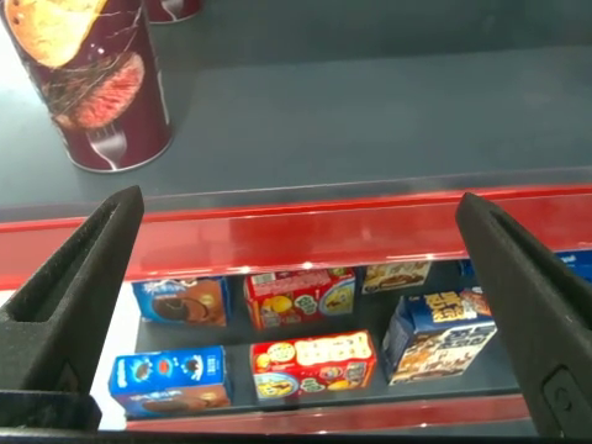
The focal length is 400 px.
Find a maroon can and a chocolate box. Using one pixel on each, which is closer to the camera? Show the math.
Maroon can: at (79, 37), depth ≈ 17.9 cm
Chocolate box: at (305, 365), depth ≈ 47.7 cm
Comparison: 17.9 < 47.7
Closer to the camera: maroon can
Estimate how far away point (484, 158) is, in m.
0.23
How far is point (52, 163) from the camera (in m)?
0.24
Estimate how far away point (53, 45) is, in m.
0.18
